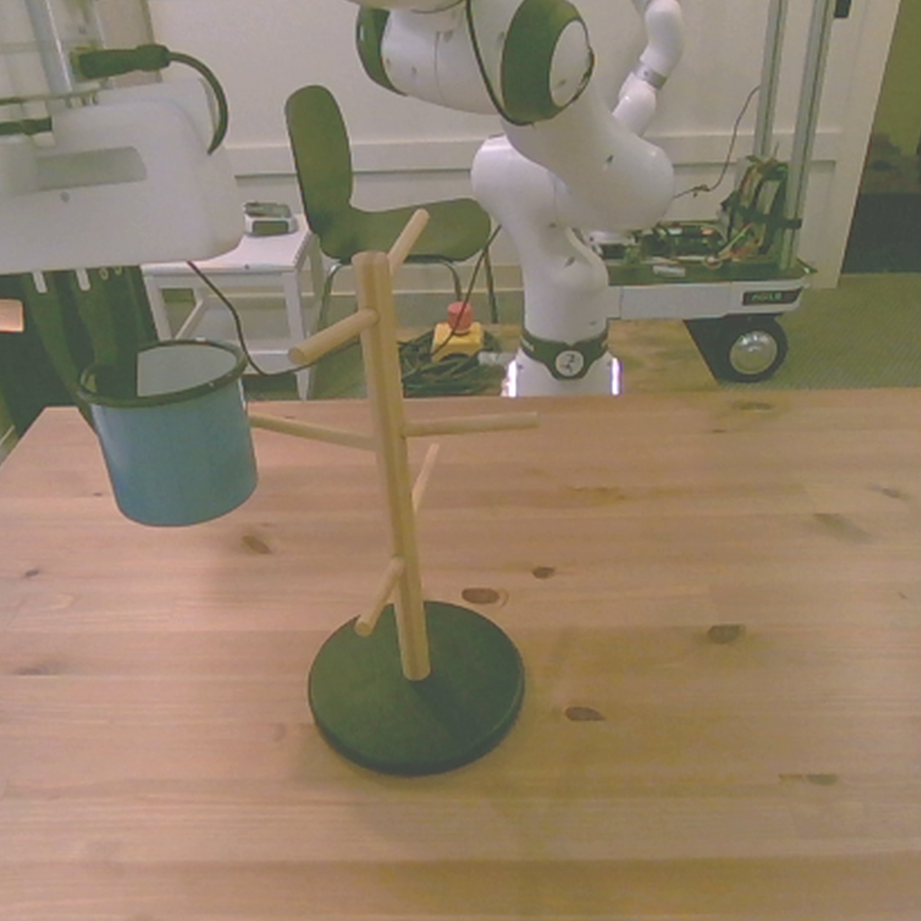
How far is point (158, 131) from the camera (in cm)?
38.9
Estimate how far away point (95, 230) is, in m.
0.420
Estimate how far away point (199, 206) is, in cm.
39.9
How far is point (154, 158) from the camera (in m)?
0.396
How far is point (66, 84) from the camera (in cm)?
39.5
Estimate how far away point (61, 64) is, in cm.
39.1
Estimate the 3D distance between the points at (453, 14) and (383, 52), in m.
0.084
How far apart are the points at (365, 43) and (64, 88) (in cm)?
44.9
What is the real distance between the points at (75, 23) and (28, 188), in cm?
7.9
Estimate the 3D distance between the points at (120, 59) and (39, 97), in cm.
4.2
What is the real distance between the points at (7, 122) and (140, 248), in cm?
8.4
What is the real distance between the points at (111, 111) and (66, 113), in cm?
2.4
